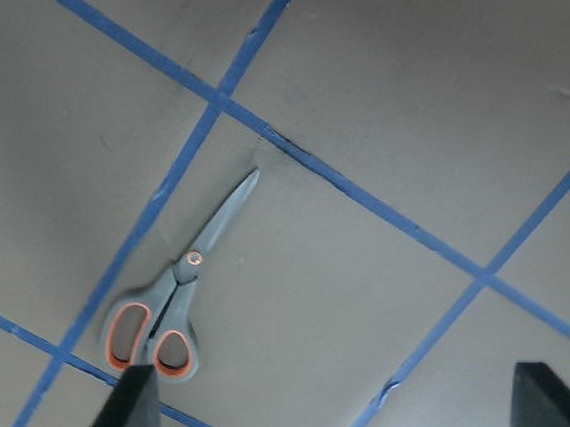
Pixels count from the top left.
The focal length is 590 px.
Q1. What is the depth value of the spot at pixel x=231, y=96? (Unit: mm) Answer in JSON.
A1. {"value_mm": 396}

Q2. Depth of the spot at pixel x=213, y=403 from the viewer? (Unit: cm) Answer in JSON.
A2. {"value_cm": 47.5}

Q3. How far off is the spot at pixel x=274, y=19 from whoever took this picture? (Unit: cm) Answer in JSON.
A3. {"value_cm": 38.1}

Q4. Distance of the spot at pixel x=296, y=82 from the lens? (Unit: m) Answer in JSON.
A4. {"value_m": 0.393}

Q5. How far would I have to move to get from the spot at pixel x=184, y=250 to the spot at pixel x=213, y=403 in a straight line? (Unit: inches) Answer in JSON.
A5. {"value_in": 5.3}

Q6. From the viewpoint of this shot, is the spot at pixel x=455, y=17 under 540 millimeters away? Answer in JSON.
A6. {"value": true}

